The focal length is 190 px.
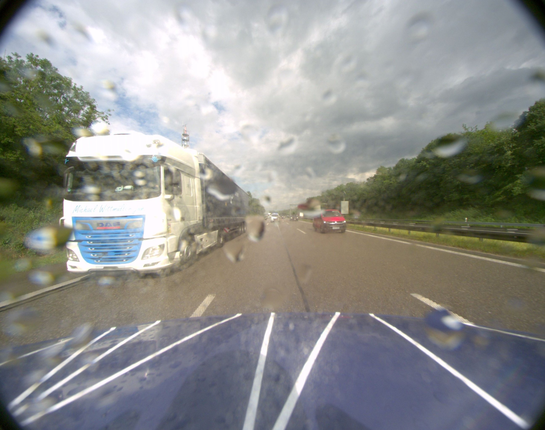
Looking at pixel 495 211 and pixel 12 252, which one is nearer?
pixel 12 252

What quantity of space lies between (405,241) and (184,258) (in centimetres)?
1131

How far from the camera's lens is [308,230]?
2050 centimetres

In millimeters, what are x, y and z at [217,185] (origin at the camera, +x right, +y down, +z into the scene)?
(-2671, -1522, 9139)

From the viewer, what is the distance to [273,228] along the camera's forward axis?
77.5 feet

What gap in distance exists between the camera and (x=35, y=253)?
9176 millimetres

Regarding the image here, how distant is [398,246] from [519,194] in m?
32.9

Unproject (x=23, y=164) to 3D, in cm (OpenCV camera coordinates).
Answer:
(-1538, -322, 1176)

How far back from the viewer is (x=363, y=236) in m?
13.9

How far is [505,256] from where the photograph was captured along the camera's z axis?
6222 millimetres

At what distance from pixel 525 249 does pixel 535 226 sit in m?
23.8

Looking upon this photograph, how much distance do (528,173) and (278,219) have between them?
40106mm

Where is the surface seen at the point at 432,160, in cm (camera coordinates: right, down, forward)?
(3485, -1248, 4197)

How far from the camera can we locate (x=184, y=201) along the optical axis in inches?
230

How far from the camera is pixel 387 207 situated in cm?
6325

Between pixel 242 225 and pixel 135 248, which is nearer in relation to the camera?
pixel 135 248

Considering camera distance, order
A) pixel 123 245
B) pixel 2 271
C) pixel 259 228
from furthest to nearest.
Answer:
pixel 259 228, pixel 2 271, pixel 123 245

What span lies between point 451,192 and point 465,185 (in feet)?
8.83

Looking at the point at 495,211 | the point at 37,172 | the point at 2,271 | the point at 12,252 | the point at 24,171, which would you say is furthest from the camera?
the point at 495,211

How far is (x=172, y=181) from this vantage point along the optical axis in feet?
15.8

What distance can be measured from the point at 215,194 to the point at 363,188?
79805 mm

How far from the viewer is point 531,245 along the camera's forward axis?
19.1 ft

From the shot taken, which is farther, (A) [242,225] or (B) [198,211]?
(A) [242,225]
